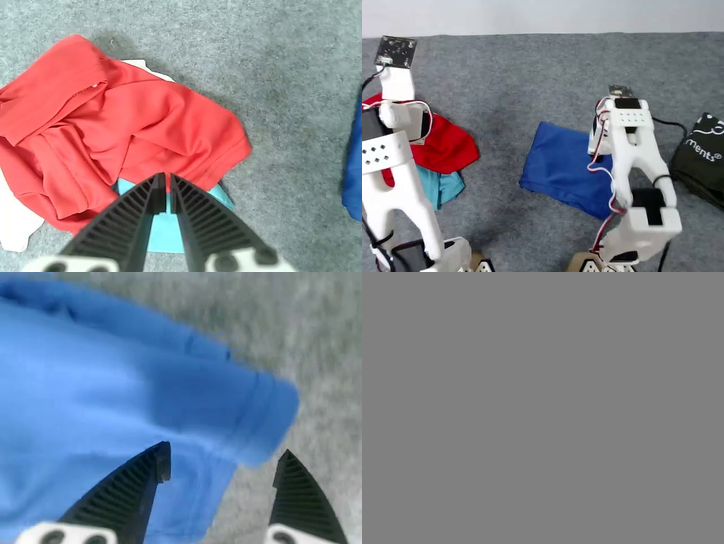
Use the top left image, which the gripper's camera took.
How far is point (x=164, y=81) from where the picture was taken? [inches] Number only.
10.0

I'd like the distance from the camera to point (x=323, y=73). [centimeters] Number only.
27.6

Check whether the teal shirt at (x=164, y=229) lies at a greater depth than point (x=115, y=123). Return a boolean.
True

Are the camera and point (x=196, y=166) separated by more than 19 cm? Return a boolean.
True

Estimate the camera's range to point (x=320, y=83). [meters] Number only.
0.276

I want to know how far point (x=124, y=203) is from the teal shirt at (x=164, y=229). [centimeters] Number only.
17.6

